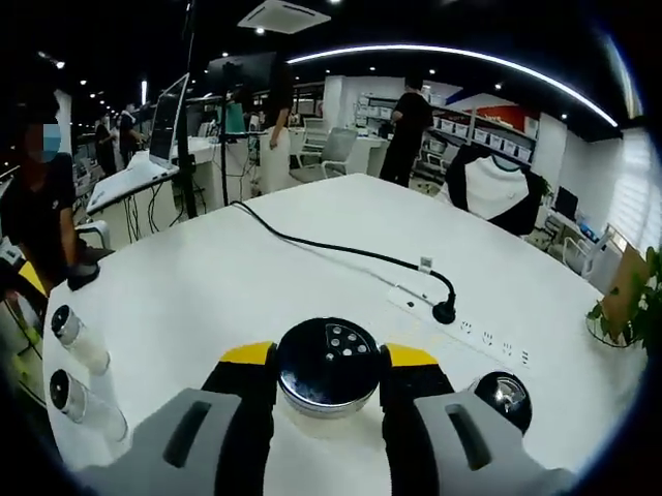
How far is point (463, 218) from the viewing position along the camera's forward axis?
631 millimetres

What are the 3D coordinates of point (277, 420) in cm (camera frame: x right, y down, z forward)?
(-4.7, 16.2, 15.2)

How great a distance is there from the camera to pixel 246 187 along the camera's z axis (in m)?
1.970

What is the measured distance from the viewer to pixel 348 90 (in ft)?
15.868

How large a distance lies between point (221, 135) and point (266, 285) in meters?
1.595

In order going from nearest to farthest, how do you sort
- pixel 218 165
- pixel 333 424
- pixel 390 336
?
1. pixel 333 424
2. pixel 390 336
3. pixel 218 165

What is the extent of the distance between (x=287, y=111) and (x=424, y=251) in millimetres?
1579

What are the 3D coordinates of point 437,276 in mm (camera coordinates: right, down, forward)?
(145, 38, 263)

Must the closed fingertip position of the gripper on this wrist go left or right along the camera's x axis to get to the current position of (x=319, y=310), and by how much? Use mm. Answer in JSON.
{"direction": "left", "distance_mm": 23}

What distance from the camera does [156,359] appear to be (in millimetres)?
172

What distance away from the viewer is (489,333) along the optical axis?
0.246 m

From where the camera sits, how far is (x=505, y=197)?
2.100ft

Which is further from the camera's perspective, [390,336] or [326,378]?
[390,336]

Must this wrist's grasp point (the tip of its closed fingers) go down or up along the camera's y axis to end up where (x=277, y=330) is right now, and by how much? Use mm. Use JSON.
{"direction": "down", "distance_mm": 44}

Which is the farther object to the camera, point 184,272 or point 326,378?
point 184,272

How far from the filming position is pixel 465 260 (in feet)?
1.349

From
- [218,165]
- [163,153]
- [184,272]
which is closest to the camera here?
[184,272]

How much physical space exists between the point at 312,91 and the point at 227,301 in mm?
6671

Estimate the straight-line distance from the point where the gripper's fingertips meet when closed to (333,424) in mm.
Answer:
114

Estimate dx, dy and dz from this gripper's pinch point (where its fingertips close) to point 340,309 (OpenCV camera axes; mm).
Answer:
(6, 27, 156)

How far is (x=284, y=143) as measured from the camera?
1736mm

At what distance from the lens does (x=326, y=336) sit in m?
0.109

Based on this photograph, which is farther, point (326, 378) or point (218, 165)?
point (218, 165)

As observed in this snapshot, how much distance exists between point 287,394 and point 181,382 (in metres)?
0.172

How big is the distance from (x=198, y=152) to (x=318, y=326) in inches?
74.41

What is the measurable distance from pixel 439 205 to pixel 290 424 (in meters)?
0.778

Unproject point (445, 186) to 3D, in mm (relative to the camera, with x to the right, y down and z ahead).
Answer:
(538, -282, 869)
